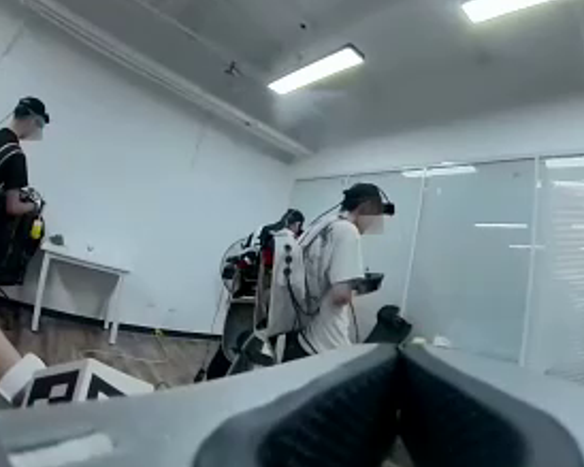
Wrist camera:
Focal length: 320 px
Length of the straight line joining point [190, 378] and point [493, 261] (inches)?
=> 109.4 inches.
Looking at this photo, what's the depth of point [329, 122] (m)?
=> 4.489 meters.
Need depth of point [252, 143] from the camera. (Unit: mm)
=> 4607 millimeters.
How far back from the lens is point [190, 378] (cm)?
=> 292.0 centimeters.
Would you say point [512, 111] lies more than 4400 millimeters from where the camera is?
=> Nope.
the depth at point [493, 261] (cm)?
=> 221.6 centimeters.
